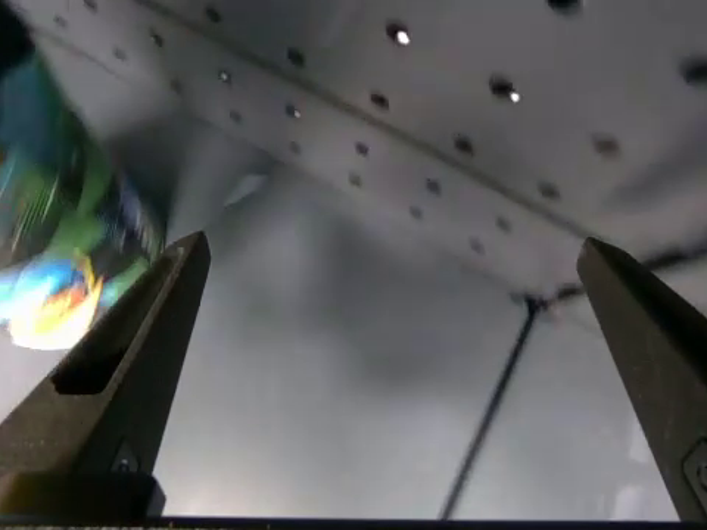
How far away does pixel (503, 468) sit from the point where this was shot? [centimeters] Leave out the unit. 19.7
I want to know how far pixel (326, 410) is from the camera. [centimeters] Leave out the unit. 19.4
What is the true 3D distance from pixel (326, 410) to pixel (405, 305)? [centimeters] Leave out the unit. 5.5
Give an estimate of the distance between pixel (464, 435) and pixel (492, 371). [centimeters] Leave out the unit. 2.9
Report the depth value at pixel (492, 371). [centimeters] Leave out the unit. 20.8
